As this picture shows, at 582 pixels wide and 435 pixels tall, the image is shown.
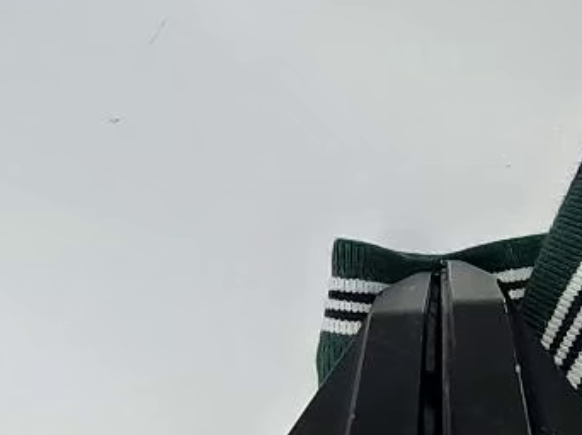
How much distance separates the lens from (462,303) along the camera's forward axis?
0.232 ft

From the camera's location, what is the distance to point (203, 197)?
0.118 metres

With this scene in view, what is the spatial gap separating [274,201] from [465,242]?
4.1 centimetres

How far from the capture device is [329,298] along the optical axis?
104 millimetres

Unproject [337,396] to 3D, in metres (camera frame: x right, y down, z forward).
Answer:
(0.006, 0.022, 0.062)

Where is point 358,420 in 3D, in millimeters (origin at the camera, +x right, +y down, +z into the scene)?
(8, 24, 59)

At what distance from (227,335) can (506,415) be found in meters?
0.068

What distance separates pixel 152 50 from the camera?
129 millimetres

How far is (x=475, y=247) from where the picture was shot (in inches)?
3.93

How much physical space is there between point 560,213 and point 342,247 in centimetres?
4.3

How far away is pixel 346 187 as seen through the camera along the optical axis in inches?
4.28

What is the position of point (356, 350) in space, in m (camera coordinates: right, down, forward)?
(0.009, 0.018, 0.068)

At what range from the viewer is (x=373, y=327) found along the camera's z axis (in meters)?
0.071

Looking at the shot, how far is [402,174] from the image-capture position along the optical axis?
0.106 m

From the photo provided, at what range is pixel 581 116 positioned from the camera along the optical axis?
0.100m
